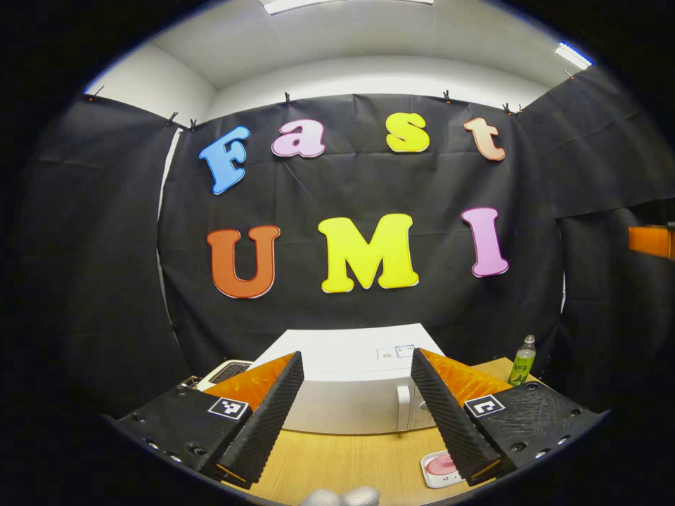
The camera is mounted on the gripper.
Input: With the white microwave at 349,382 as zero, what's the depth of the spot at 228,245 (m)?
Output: 0.451 meters
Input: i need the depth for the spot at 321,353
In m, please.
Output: 0.439 meters
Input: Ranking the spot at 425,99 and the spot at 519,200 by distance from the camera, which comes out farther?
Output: the spot at 425,99
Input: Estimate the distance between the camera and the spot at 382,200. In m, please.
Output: 0.771 meters
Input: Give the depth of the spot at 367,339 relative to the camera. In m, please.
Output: 0.495 meters
